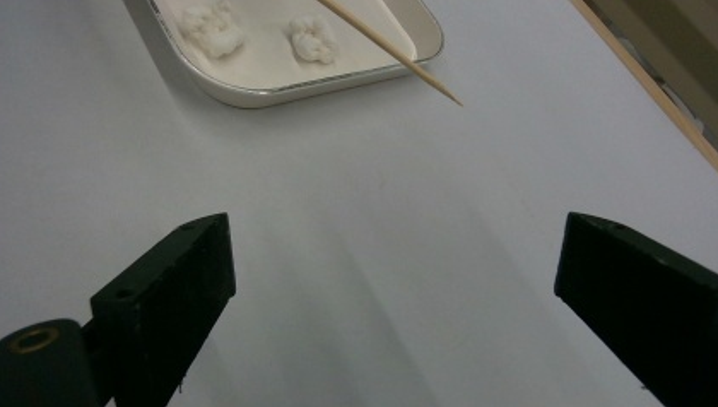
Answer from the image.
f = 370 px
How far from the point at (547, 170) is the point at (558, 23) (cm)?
18.3 cm
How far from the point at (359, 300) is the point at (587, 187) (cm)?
17.8 cm
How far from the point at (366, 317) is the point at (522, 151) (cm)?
14.9 cm
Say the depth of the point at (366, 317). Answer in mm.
144 mm
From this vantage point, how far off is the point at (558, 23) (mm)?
328 mm
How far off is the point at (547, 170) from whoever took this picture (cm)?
22.8 cm
